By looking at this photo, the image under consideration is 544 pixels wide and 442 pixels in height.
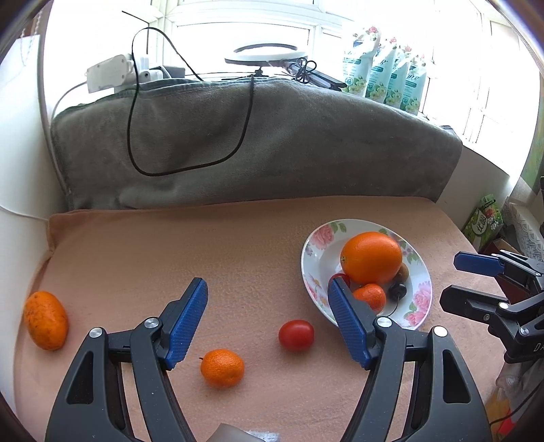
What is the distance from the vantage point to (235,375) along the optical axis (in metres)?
0.14

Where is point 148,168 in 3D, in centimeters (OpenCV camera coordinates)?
(-16.8, -8.0, 25.1)

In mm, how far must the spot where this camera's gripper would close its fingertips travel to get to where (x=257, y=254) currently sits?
134

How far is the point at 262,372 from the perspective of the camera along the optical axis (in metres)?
0.16

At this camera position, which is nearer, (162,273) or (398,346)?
(398,346)

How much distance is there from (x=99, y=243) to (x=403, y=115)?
1.751 ft

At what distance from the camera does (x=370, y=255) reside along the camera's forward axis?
199 millimetres

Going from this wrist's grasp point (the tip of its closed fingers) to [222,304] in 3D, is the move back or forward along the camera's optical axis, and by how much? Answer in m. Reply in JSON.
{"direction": "forward", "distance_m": 0.078}

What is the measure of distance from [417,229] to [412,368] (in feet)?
0.87

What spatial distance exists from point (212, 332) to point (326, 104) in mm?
305

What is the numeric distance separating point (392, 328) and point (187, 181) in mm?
284

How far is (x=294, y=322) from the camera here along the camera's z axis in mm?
177

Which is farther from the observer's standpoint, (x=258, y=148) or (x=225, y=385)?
(x=258, y=148)

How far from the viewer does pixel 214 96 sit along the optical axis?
21.6cm

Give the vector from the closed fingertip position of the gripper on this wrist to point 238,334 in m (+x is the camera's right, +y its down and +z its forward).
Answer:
(-0.029, 0.072, 0.055)

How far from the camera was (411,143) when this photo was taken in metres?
0.30

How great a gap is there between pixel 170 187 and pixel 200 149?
7.4 cm

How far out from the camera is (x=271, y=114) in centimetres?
24.2

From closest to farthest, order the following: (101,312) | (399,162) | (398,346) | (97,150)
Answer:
(398,346) < (101,312) < (97,150) < (399,162)

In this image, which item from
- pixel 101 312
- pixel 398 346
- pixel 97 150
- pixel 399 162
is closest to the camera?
pixel 398 346

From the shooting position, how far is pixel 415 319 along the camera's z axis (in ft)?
0.55

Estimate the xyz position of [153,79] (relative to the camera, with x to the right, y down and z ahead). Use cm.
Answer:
(-16.0, -20.4, 20.4)

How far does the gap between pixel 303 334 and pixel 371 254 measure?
0.11 meters

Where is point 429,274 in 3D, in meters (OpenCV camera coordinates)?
(0.250, 0.075, 0.245)

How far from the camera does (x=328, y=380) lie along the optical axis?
0.15m

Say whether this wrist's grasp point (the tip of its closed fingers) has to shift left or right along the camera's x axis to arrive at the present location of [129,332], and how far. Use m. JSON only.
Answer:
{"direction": "left", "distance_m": 0.058}

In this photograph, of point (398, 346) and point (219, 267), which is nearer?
point (398, 346)
